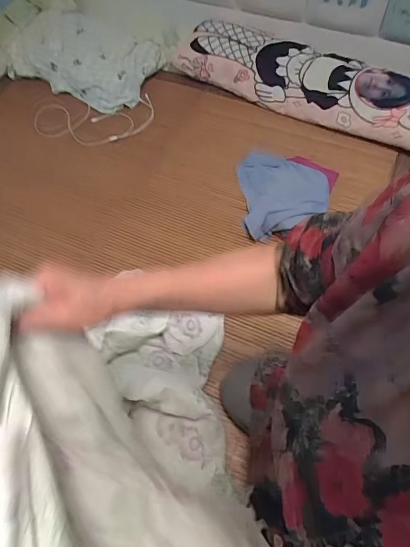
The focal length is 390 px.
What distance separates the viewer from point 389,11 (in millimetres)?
1138

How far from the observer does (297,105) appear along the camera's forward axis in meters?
1.251

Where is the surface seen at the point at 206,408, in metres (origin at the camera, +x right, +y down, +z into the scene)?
(0.003, 0.269, 0.808)

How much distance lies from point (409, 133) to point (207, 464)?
1065 millimetres

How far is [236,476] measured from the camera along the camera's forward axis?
81.9 centimetres

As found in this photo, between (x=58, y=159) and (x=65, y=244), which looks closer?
(x=65, y=244)

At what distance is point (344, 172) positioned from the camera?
1.222 meters

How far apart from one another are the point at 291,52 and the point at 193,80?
1.205 feet

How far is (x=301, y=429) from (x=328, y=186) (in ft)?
3.191

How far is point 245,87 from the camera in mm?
1332

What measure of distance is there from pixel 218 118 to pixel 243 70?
18.6cm

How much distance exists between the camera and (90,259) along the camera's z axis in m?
1.080

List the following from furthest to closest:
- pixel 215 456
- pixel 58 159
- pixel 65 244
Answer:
pixel 58 159 > pixel 65 244 > pixel 215 456

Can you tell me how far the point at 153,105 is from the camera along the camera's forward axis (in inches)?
55.40

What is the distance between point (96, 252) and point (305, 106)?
82.3 centimetres

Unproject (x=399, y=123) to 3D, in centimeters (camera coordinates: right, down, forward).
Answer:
(58.7, -45.2, 112.0)

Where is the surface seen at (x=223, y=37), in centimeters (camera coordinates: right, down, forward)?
(6.8, -88.4, 138.7)

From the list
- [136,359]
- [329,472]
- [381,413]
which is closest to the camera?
[381,413]

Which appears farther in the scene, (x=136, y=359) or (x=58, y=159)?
(x=58, y=159)

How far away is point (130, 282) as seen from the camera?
408 mm

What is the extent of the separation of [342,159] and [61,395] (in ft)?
3.682

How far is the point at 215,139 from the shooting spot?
4.621 feet

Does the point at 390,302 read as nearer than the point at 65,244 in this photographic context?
Yes
